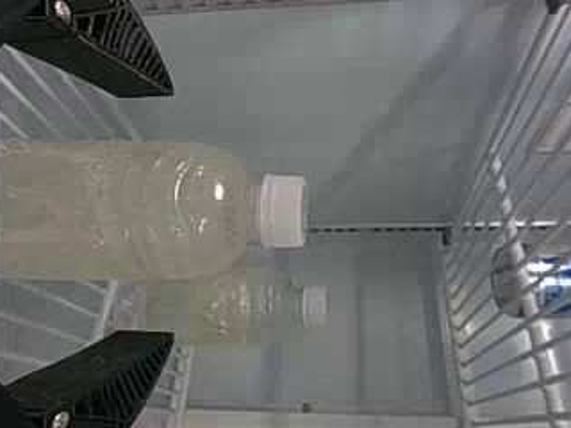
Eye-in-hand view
**is the point at [557, 56] more distant from the lens than the point at [168, 409]
True or false?**
False.

**Which is nearer to us in this shot, the point at [195, 207] or the point at [429, 191]?**
The point at [195, 207].

**Tell me how far into the scene the point at [215, 57] sits, measured from the camera.**
10.0 inches.

**Which one is farther, camera-wise: the point at [384, 334] or the point at [234, 182]?**
The point at [384, 334].

